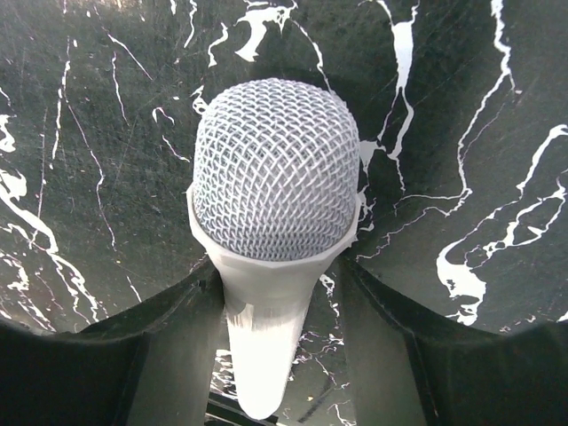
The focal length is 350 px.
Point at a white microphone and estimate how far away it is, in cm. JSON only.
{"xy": [272, 200], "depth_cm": 8.2}
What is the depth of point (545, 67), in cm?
8.5
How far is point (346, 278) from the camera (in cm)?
12.4
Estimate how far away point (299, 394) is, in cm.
26.4
